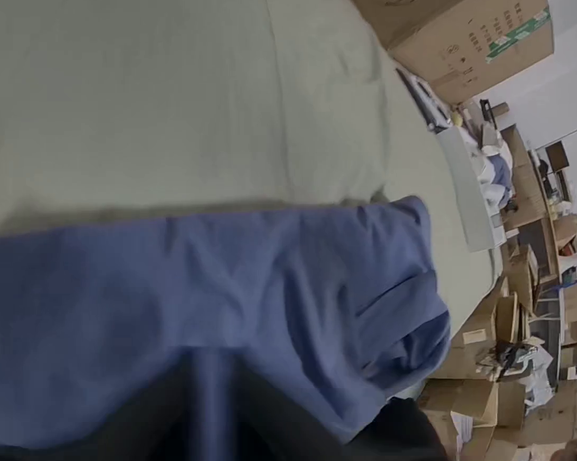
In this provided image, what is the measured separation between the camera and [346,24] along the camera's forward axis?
0.502 m

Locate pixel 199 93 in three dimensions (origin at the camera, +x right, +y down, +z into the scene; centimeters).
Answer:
(-6.6, -10.9, 21.2)

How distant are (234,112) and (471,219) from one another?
22.86 inches

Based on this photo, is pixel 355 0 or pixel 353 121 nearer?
pixel 353 121

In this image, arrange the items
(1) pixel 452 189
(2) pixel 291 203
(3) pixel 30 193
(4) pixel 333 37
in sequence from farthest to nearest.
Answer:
(1) pixel 452 189, (4) pixel 333 37, (2) pixel 291 203, (3) pixel 30 193

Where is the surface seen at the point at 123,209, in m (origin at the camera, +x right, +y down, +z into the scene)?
(-0.094, -0.012, 0.153)

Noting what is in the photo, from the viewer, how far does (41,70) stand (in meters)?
0.130

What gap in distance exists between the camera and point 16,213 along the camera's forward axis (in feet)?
0.360

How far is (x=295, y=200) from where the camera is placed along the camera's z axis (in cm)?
25.1

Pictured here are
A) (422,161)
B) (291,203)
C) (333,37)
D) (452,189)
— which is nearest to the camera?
(291,203)

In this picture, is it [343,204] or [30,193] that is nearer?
[30,193]

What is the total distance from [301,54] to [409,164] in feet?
0.786

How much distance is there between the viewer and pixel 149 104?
0.181 meters

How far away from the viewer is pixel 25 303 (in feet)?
0.329

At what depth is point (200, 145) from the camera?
0.201m

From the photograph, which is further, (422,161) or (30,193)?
(422,161)

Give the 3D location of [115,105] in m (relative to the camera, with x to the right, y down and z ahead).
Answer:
(-0.111, -0.084, 0.163)

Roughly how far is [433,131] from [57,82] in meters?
0.704

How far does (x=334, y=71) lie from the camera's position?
378 millimetres

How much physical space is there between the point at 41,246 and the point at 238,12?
0.319m

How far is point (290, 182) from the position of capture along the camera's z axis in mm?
253

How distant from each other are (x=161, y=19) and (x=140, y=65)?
0.070 meters

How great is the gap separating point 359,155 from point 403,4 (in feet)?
1.794
